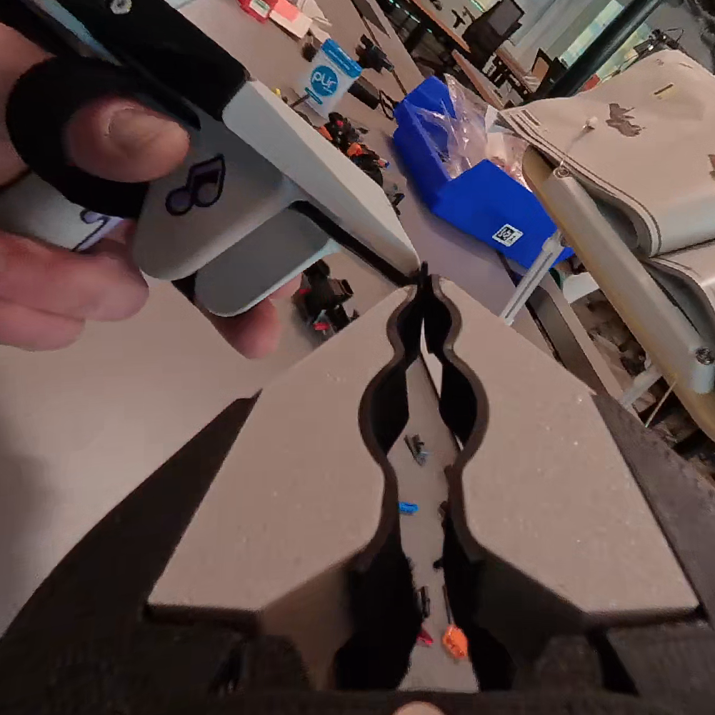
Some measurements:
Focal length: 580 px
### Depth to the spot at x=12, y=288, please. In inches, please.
7.2 inches

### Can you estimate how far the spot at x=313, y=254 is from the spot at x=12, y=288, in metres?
0.088 metres

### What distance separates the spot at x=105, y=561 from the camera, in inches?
2.9 inches

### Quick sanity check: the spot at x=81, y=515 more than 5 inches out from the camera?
yes

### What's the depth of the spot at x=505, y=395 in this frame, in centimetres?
9.3 centimetres

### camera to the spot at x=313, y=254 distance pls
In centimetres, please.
19.0 centimetres

